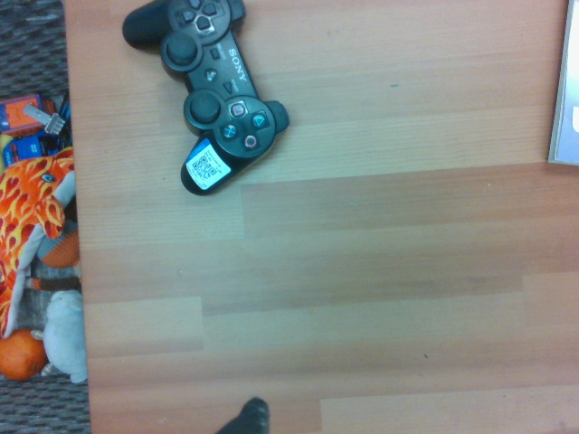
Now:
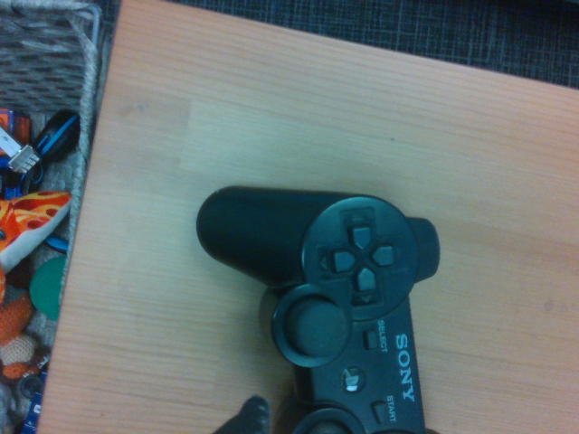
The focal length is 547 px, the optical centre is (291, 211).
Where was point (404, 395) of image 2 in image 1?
[240, 78]
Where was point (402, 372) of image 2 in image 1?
[236, 67]
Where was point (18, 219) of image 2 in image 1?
[61, 165]
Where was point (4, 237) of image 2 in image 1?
[54, 179]
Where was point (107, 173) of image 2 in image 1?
[75, 27]
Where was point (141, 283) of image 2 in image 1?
[107, 79]
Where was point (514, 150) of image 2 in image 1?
out of view
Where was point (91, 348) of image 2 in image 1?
[91, 119]
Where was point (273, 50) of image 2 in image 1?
out of view
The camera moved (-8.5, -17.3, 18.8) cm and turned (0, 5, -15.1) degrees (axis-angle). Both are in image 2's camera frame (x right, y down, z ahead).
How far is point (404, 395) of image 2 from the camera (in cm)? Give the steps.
Match in image 1: (240, 78)
Lens distortion: small
Corrected for the turn = (240, 78) rotated by (0, -5, 15.1) degrees = (229, 62)
Shift in y = 62 - 395 = -333 px
Pixels from centre = 62 - 211 = -149 px
Depth = (focal length * move down - pixels from centre * move ahead) / shift = (547 * (-17.3) - (-149) * 18.8) / (-333) = (-9463.1 - (-2801.2)) / (-333) = -6661.9 / (-333) = 20.0 cm
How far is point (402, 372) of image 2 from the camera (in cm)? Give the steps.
Match in image 1: (236, 67)
Lens distortion: small
Corrected for the turn = (236, 67) rotated by (0, -5, 15.1) degrees = (228, 50)
Shift in y = 50 - 372 = -322 px
Pixels from centre = 50 - 211 = -161 px
Depth = (focal length * move down - pixels from centre * move ahead) / shift = (547 * (-17.3) - (-161) * 18.8) / (-322) = (-9463.1 - (-3026.8)) / (-322) = -6436.3 / (-322) = 20.0 cm
